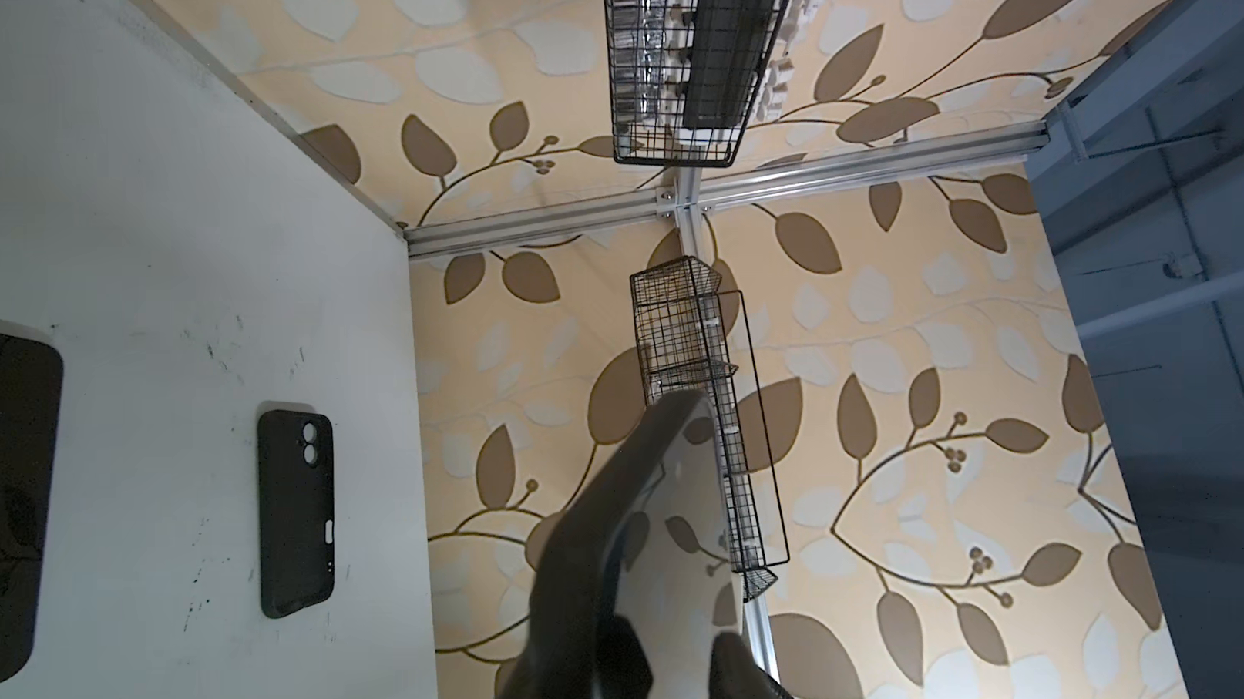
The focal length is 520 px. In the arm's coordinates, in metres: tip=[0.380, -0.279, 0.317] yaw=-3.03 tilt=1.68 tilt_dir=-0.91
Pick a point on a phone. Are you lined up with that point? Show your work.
Phone: pixel (297, 456)
Where the gripper would land if lowered straight down: (634, 667)
Offset right in the picture ≈ -0.072 m
Offset up in the picture ≈ 0.344 m
Picture right, in the arm's axes = (cos(yaw), sin(yaw)) = (cos(-3.03), sin(-3.03)) = (-0.994, -0.111)
Picture up, in the arm's axes = (-sin(yaw), cos(yaw)) = (0.111, -0.994)
Move = offset right × picture right + offset up × picture up = -0.072 × (-0.994, -0.111) + 0.344 × (0.111, -0.994) = (0.110, -0.334) m
Goal = tip + move = (0.380, -0.279) + (0.110, -0.334) = (0.490, -0.613) m
Length of the move = √(0.110² + (-0.334)²) = 0.352 m
Lined up (within 0.02 m)? 0.352 ≥ 0.02, so no
